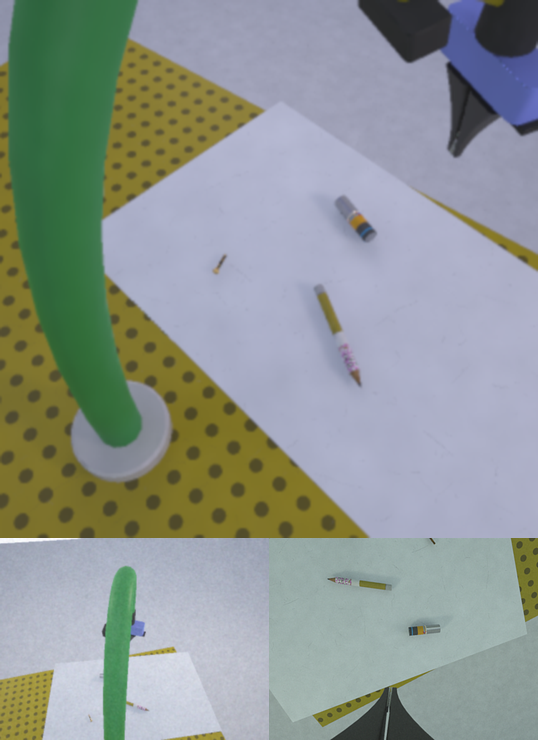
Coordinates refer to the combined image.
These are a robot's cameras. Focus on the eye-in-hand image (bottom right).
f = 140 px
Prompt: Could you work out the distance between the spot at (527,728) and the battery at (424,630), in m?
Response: 2.134 meters.

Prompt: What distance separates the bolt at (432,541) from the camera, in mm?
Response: 270 millimeters.

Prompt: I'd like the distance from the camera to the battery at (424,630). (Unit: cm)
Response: 29.6 centimeters.

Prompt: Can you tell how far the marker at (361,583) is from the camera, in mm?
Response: 275 millimeters.

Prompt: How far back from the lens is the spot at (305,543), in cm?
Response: 26.5 centimeters.

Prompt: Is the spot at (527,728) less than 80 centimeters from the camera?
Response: No.

